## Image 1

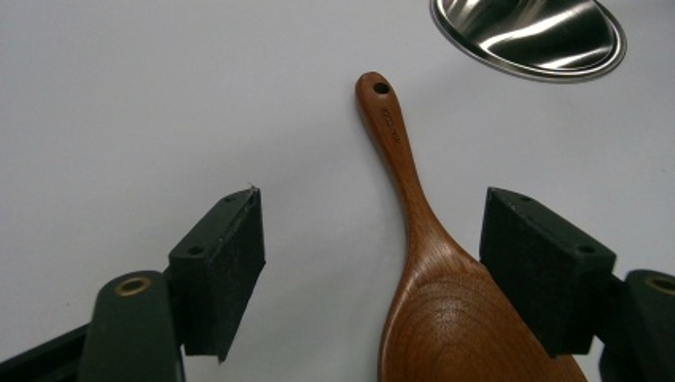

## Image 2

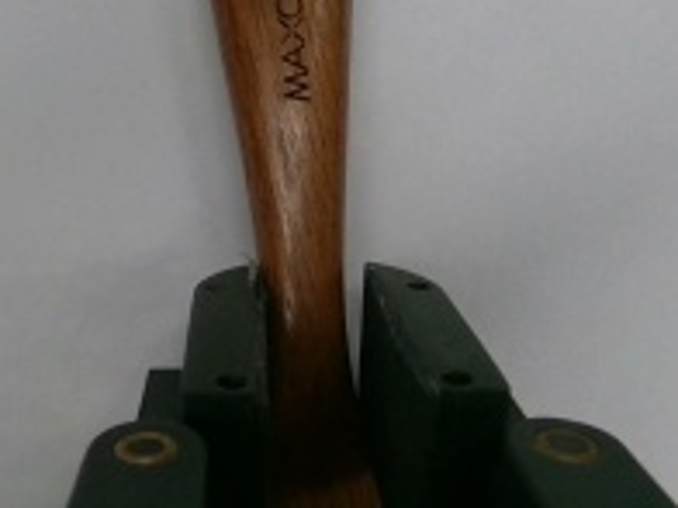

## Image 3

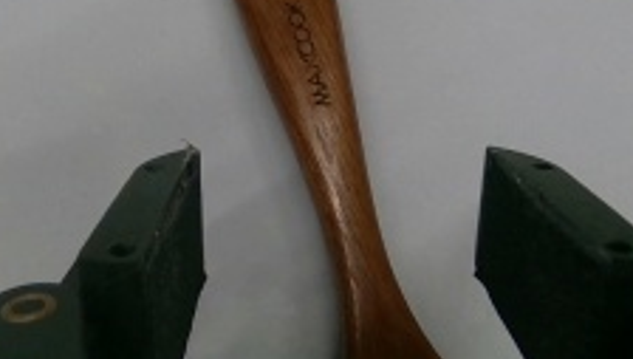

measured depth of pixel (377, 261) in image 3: 12.7 centimeters.
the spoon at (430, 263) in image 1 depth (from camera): 14.8 centimeters.
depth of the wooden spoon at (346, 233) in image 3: 12.7 centimeters.
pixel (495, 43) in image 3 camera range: 15.1 centimeters.
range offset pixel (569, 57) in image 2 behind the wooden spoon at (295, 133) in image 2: 3.7 centimeters.
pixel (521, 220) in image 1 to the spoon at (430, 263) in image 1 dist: 7.1 centimeters.
